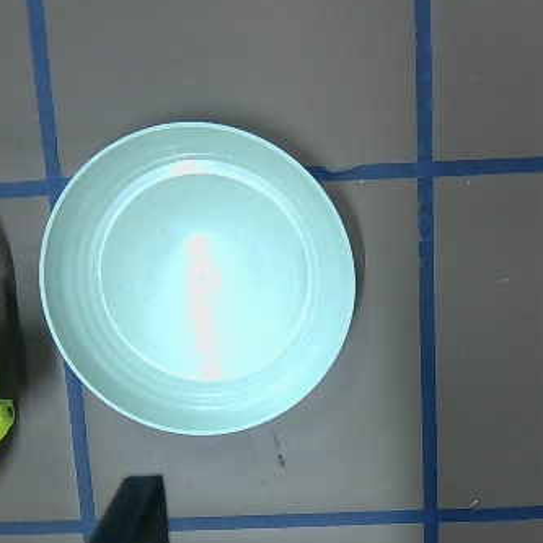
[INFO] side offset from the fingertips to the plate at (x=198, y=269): 11.0 centimetres to the left
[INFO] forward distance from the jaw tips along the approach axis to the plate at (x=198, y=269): 33.7 centimetres
